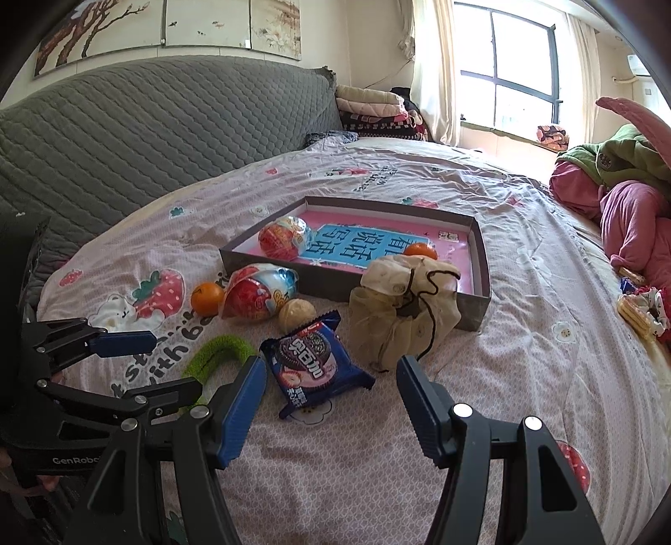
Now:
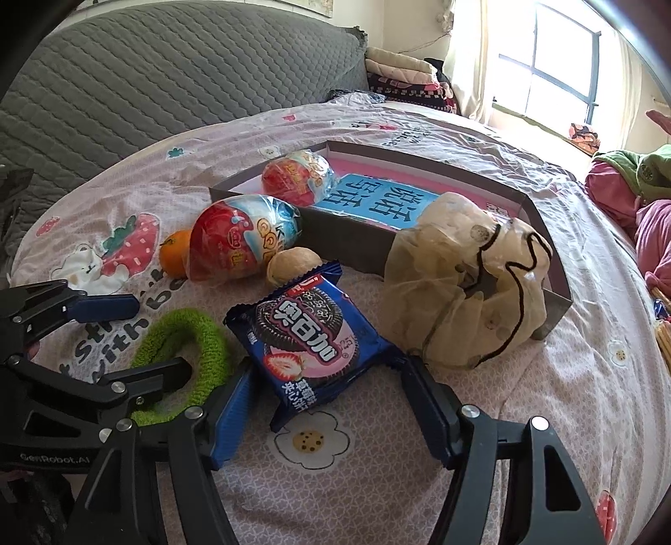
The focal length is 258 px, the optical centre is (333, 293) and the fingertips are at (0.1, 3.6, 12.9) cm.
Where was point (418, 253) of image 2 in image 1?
[367, 301]
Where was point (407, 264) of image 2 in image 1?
[361, 309]
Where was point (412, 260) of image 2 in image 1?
[364, 306]
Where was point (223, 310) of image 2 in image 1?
[256, 340]
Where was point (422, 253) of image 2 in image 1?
[369, 300]
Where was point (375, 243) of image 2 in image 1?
[346, 282]
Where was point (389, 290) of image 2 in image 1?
[355, 326]
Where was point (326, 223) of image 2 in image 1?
[309, 272]
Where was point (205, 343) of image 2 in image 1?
[246, 359]
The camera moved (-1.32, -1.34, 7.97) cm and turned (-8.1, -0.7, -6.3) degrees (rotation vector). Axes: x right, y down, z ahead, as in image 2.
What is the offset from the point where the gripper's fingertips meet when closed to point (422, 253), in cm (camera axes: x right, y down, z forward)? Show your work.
In image 1: (369, 300)
Lens distortion: too large to triangulate
Depth by eye ≈ 11.4 cm
Right of the camera ≈ 4.2 cm
Down from the camera ≈ -1.9 cm
From the fingertips = (right, down, depth) - fingertips = (4.2, -1.9, 11.4) - (0.1, 3.6, 12.9) = (4.1, -5.5, -1.5) cm
Between the fingers? no
